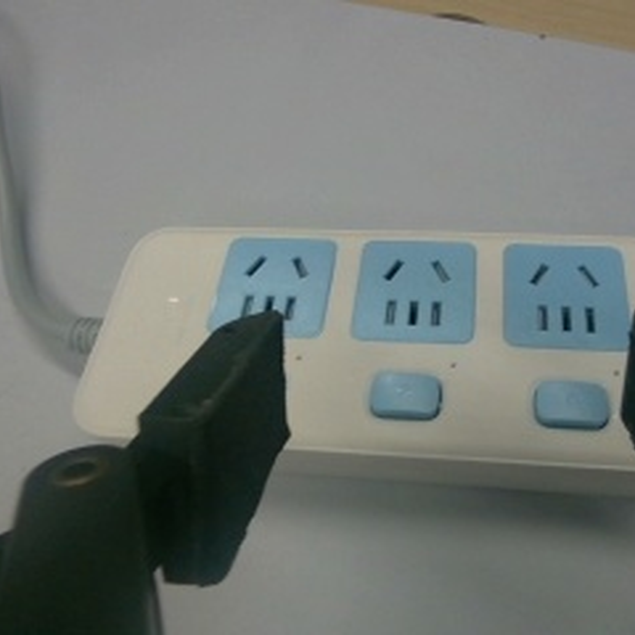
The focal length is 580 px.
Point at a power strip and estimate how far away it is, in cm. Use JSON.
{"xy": [456, 332], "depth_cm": 15.7}
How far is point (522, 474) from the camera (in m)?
0.144
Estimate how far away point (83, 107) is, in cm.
26.9
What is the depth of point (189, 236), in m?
0.182
